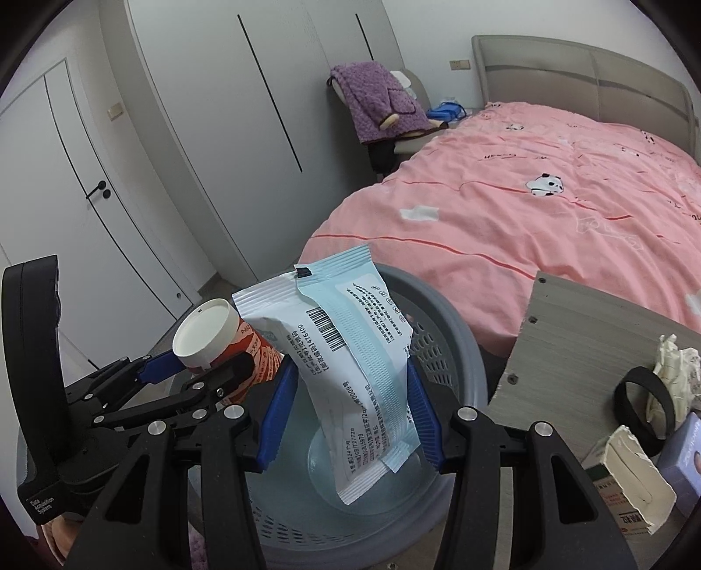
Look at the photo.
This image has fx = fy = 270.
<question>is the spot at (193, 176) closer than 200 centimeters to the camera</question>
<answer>yes</answer>
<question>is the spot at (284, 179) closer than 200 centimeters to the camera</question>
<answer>yes</answer>
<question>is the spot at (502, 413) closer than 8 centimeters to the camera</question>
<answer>no</answer>
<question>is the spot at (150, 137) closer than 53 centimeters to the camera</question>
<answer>no</answer>
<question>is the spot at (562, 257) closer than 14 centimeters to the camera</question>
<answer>no</answer>
